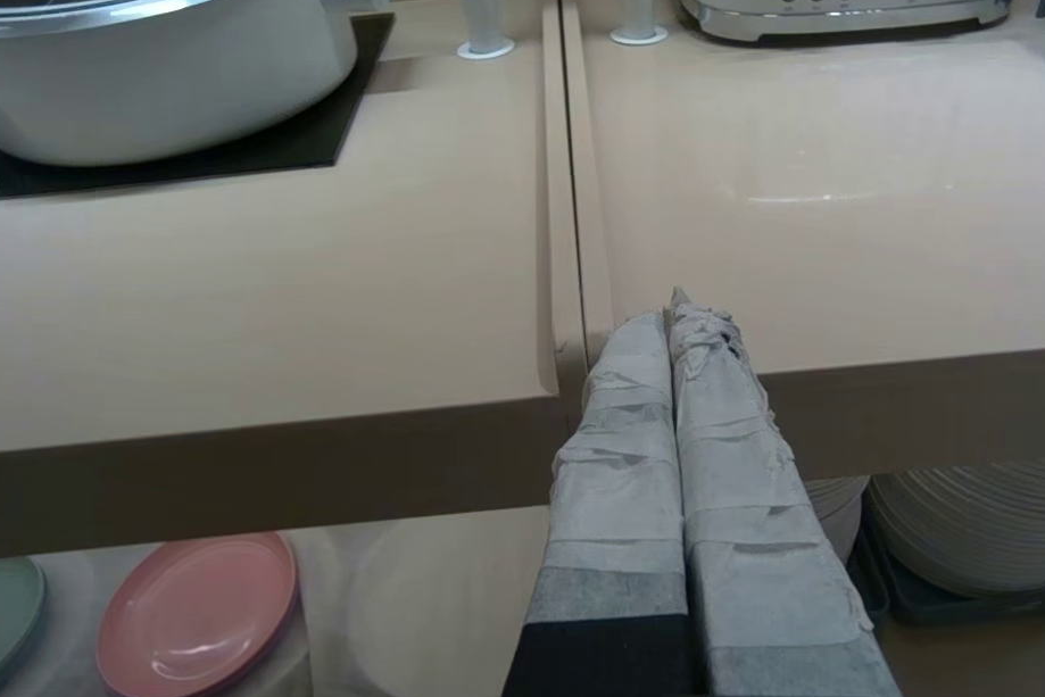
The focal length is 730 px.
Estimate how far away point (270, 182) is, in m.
0.517
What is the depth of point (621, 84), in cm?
60.3
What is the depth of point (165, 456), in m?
0.348
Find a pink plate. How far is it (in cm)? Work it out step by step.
Location: (198, 612)
Edges: (99, 630), (289, 611)
Size in the image = sqrt((289 - 99)^2 + (630 - 611)^2) = 191 px
Real size: about 18.7 cm
Distance = focal length * real size / size in the image = 730 * 18.7 / 191 = 71.5 cm
